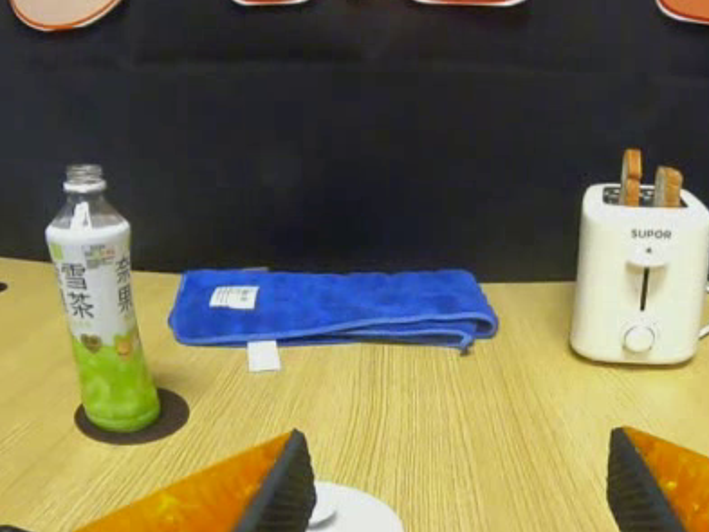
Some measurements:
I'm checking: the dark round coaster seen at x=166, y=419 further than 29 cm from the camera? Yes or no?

yes

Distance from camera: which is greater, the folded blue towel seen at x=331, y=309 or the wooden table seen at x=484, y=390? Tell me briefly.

the folded blue towel

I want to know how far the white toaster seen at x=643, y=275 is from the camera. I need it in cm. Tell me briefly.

I'd say 46.8 cm.

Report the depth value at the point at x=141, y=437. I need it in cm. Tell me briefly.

That's 40.8 cm.

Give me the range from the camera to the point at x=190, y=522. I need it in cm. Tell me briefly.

I'd say 10.8 cm.

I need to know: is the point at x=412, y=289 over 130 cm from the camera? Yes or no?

no

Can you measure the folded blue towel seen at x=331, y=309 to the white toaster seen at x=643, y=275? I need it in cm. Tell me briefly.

roughly 32.6 cm

